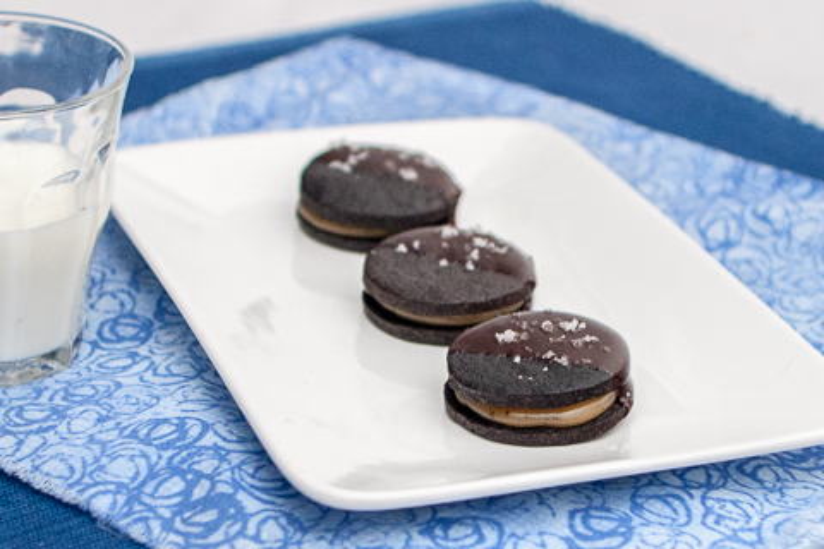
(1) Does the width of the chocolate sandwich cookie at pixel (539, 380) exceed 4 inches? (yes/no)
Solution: No
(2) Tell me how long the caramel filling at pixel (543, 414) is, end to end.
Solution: 1.6 inches
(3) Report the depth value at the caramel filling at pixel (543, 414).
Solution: 17.1 inches
